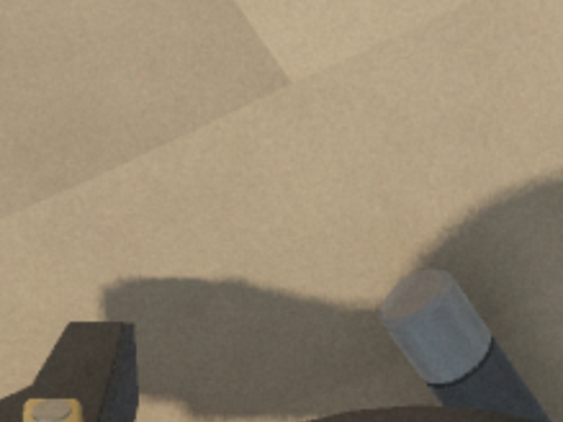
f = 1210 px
- What is the true 3D distance from the surface at [168, 222] to the surface at [78, 9]?
- 35mm.
- Please report the distance between the lens and the surface at [240, 45].
- 171mm.
- What distance is the surface at [237, 191] from the camera at?
- 181mm.
- Tell me whether the surface at [353, 371] is closer to the camera than the surface at [78, 9]. Answer yes or no.
- No.
- How far away does the surface at [39, 235] sit from the point where this was shot?
- 186mm.
- How far off is the surface at [168, 222] from whoever took this picture?
- 184mm.
